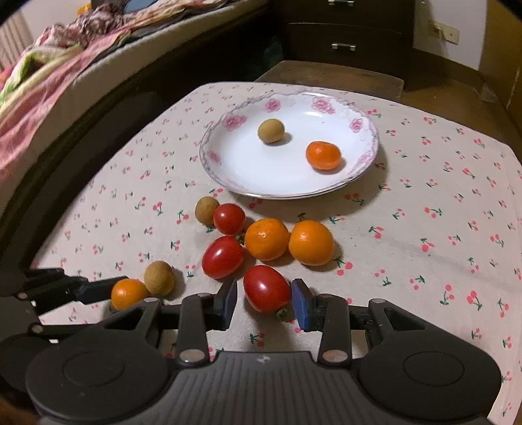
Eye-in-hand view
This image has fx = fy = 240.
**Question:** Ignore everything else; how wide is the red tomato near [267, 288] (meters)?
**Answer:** 0.030 m.

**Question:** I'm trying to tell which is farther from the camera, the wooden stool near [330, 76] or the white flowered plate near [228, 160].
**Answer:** The wooden stool.

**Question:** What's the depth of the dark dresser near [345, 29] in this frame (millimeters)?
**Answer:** 675 mm.

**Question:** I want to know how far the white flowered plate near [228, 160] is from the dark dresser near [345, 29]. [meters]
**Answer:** 0.890 m.

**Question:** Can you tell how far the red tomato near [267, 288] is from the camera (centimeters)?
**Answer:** 16.0 cm.

